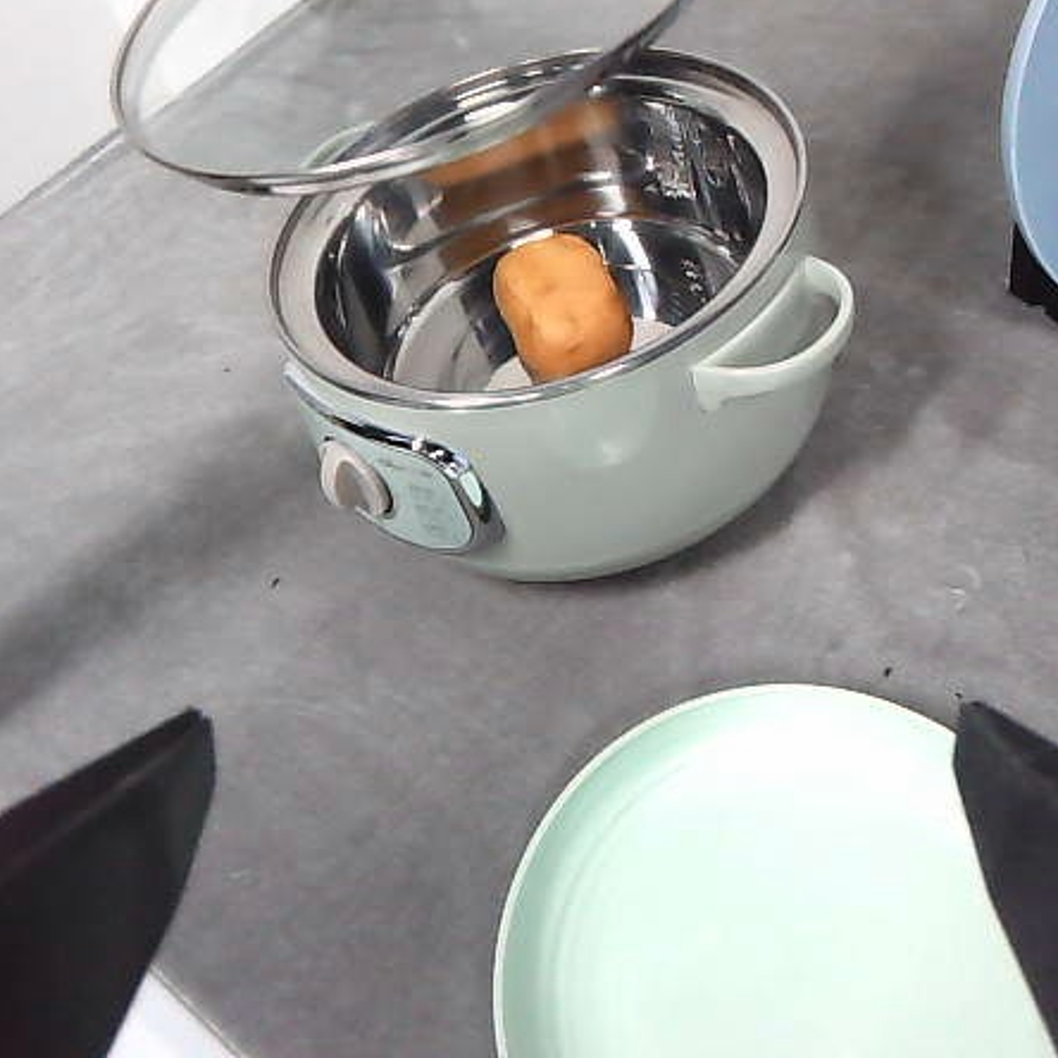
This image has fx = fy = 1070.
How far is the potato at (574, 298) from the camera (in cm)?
49.4
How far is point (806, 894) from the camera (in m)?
0.382
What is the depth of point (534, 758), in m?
0.448
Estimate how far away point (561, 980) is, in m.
0.381
